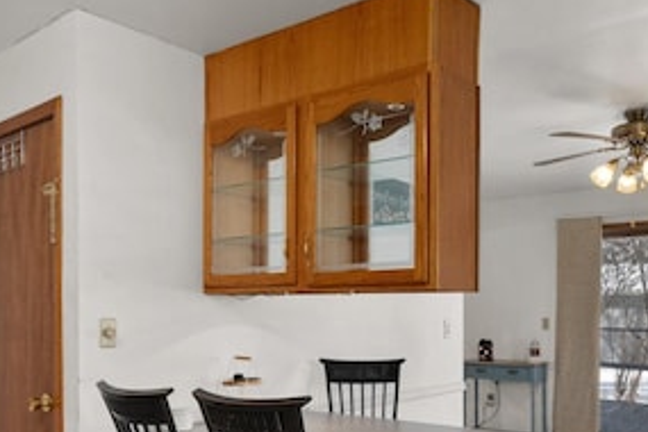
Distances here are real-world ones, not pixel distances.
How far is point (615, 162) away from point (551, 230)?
2732mm

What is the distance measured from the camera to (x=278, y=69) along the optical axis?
115 inches

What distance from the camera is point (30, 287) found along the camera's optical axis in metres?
2.95

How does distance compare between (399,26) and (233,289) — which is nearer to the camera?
(399,26)

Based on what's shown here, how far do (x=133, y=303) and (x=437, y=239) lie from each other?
4.30 ft

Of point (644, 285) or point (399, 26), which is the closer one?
point (399, 26)

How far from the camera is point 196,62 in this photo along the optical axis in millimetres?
3238

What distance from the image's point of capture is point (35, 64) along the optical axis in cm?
305

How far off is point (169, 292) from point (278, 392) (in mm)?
794

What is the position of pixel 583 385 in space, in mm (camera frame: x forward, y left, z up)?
(6082, -2440, -1596)

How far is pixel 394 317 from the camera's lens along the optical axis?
4272 millimetres

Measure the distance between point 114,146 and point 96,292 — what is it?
591 mm

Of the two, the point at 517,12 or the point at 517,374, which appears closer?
the point at 517,12

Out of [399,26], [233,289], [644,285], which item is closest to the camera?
[399,26]

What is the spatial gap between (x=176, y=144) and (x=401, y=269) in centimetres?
126

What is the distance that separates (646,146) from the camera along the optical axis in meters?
3.84

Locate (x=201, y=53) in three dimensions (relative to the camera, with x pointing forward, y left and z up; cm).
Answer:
(323, 54, 70)

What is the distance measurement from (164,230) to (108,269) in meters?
0.32

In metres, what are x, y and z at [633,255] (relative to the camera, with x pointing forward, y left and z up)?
(6.11, -2.86, -0.38)

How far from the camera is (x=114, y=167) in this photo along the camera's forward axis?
2854 mm

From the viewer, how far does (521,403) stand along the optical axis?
259 inches

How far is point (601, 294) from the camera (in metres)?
6.18

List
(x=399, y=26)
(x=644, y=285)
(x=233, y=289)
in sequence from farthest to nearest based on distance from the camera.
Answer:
(x=644, y=285), (x=233, y=289), (x=399, y=26)
